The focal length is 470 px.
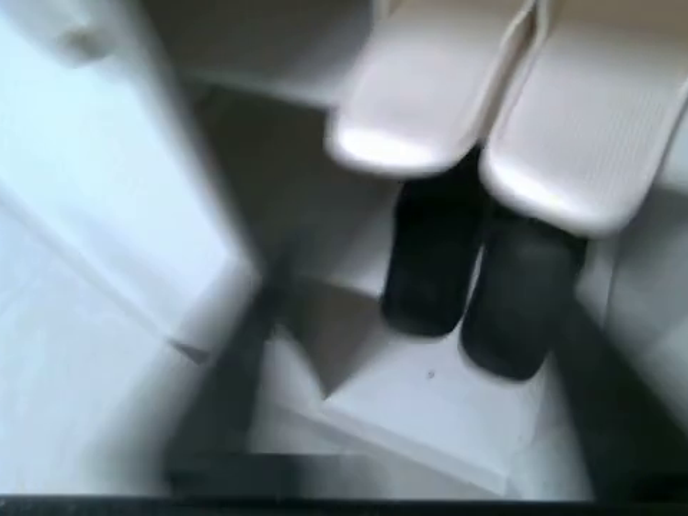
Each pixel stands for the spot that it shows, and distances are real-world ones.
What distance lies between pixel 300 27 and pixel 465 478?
641 millimetres

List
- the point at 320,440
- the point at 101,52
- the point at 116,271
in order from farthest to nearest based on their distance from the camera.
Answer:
the point at 320,440 → the point at 116,271 → the point at 101,52

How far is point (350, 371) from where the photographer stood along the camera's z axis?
64.9cm

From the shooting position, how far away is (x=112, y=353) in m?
0.90

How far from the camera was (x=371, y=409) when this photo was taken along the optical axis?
0.62 metres

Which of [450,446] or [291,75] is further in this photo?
[450,446]

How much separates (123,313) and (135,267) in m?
0.49

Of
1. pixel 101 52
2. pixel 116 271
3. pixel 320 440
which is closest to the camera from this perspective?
pixel 101 52

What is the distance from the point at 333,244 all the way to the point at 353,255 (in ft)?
0.09

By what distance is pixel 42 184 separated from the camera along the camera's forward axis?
0.41 m

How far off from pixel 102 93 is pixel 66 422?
76.5 centimetres

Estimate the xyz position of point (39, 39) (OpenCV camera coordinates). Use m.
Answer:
(-0.154, -0.111, 0.248)

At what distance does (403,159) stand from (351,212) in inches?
12.48

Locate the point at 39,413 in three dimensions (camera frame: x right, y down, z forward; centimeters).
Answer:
(-53.3, 27.3, 85.9)

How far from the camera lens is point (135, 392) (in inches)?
33.49

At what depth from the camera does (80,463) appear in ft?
2.64

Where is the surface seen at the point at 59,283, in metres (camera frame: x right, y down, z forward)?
(-0.579, 0.051, 0.996)

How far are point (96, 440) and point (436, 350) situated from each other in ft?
1.96

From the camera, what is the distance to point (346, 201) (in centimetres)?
52.8

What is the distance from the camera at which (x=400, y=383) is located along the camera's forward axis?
2.070ft

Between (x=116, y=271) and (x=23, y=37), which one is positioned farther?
(x=116, y=271)

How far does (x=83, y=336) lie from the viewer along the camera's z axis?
0.92 m
